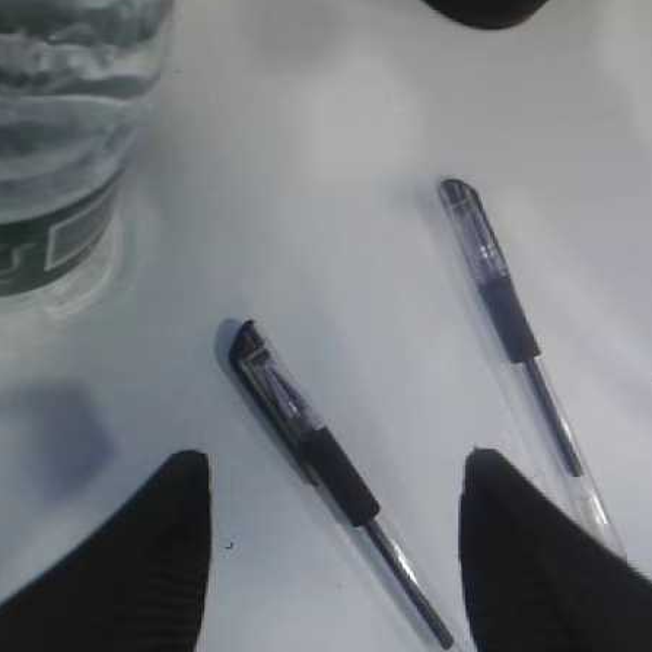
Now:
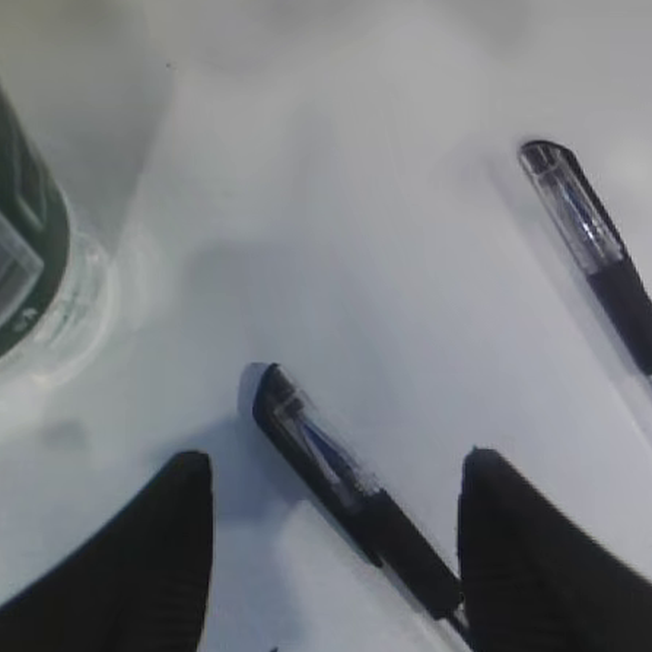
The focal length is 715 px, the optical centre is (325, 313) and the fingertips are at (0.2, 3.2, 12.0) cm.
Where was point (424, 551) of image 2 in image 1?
[352, 474]
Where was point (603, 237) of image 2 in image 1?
[493, 257]
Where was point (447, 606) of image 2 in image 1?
[365, 517]
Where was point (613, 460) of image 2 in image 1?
[486, 423]
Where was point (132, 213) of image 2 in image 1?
[138, 185]
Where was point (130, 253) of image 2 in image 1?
[133, 217]
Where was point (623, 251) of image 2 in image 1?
[506, 270]
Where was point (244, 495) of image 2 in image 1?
[214, 422]
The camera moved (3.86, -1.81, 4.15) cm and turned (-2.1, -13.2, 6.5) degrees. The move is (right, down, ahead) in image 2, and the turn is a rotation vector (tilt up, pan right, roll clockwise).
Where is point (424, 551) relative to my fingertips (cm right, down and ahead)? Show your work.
In image 1: (352, 474)
Lens distortion: small
Corrected for the turn = (352, 474) rotated by (2.1, 13.2, -6.5) degrees = (538, 439)
Parallax in x = 538 − 424 = 114 px
Pixels from centre = 538 − 325 = 213 px
Depth = (focal length × move right − pixels from centre × move ahead) / parallax = (715 × 3.86 − 213 × 4.15) / 114 = (2759.9 − 883.95) / 114 = 1875.95 / 114 = 16.5 cm
Right of the camera = (x − centre x) × depth / focal length = (424 − 325) × 16.5 / 715 = 2.3 cm
Down from the camera = (y − centre y) × depth / focal length = (551 − 313) × 16.5 / 715 = 5.5 cm
From the fingertips = (right, down, depth) − fingertips = (2.3, 5.5, 16.5) − (0.2, 3.2, 12.0) = (2.1, 2.3, 4.5) cm
Is that point where the fingertips would close? no
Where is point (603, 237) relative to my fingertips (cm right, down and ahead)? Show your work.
In image 1: (493, 257)
Lens distortion: small
Corrected for the turn = (493, 257) rotated by (2.1, 13.2, -6.5) degrees = (671, 194)
Parallax in x = 671 − 603 = 68 px
Pixels from centre = 671 − 325 = 346 px
Depth = (focal length × move right − pixels from centre × move ahead) / parallax = (715 × 3.86 − 346 × 4.15) / 68 = (2759.9 − 1435.9) / 68 = 1324 / 68 = 19.5 cm
Right of the camera = (x − centre x) × depth / focal length = (603 − 325) × 19.5 / 715 = 7.6 cm
Down from the camera = (y − centre y) × depth / focal length = (237 − 313) × 19.5 / 715 = -2.1 cm
From the fingertips = (right, down, depth) − fingertips = (7.6, -2.1, 19.5) − (0.2, 3.2, 12.0) = (7.4, -5.3, 7.5) cm
Is that point where the fingertips would close? no
